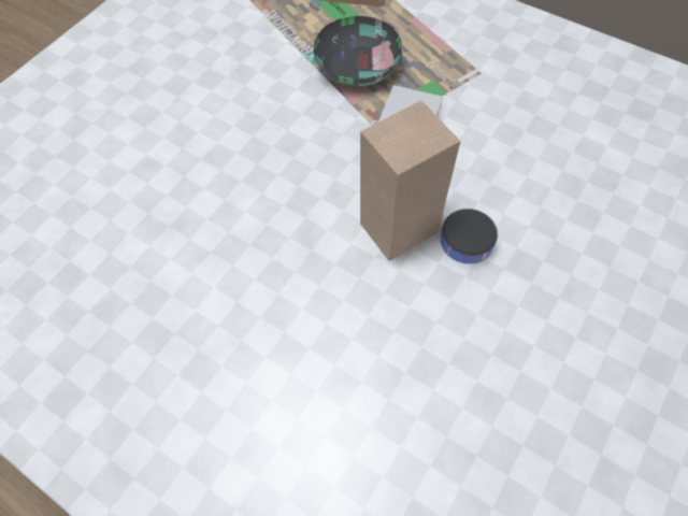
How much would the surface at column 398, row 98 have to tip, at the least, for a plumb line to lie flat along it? 90 deg.
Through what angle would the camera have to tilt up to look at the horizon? 62 deg.
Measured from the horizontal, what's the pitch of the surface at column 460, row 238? 0 deg.
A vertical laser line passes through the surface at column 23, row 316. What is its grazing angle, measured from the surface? 90 deg.
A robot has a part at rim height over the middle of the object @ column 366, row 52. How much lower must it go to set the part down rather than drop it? 4.4 centimeters.
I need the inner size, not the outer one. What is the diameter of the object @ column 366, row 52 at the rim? 16.5 centimeters.
